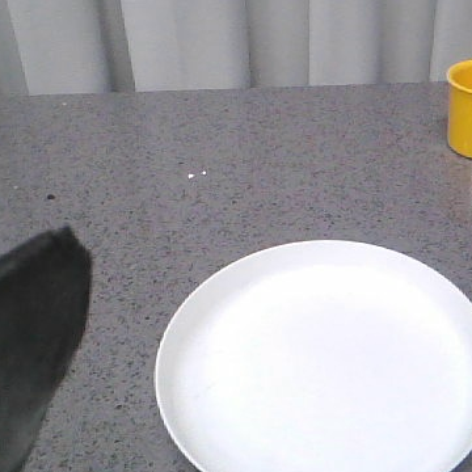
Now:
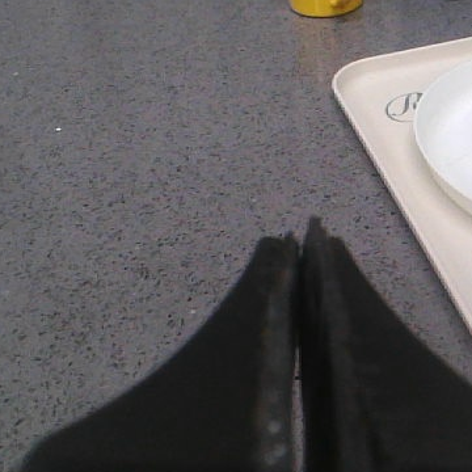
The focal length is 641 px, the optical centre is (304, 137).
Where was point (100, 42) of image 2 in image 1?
[266, 153]
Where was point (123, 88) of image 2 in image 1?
[284, 209]
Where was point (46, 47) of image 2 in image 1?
[218, 151]
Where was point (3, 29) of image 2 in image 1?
[182, 125]
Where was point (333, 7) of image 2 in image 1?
out of view
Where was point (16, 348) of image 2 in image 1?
out of view
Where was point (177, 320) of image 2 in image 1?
out of view
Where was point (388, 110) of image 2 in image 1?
out of view
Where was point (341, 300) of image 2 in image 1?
on the gripper
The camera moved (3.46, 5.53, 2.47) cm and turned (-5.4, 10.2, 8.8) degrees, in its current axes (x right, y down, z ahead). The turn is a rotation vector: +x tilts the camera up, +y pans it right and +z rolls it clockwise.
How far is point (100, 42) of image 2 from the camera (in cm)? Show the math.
Match in image 1: (266, 153)
Lens distortion: small
Corrected for the turn = (266, 153) rotated by (5.4, -10.2, -8.8) degrees = (148, 107)
Parallax in y = 107 - 42 = 65 px
Pixels from centre = 107 - 137 = -30 px
Depth = (focal length * move down - pixels from centre * move ahead) / parallax = (641 * 5.53 - (-30) * 2.47) / 65 = (3544.73 - (-74.1)) / 65 = 3618.83 / 65 = 55.7 cm
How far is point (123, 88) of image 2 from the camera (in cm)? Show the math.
Match in image 1: (284, 209)
Lens distortion: small
Corrected for the turn = (284, 209) rotated by (5.4, -10.2, -8.8) degrees = (176, 160)
Parallax in y = 160 - 88 = 72 px
Pixels from centre = 160 - 137 = 23 px
Depth = (focal length * move down - pixels from centre * move ahead) / parallax = (641 * 5.53 - 23 * 2.47) / 72 = (3544.73 - 56.81) / 72 = 3487.92 / 72 = 48.4 cm
